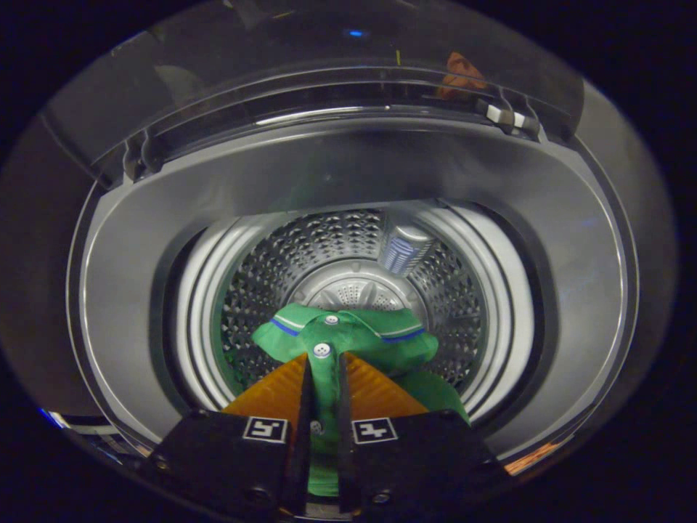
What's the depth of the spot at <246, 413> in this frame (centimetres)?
7.3 centimetres.
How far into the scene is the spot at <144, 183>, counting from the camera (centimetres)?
9.5 centimetres.
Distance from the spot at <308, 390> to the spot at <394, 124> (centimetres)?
15.7 centimetres.
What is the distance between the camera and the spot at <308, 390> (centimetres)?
10.3 centimetres.
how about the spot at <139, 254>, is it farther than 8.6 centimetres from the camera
Yes.
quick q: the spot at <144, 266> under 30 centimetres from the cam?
Yes.
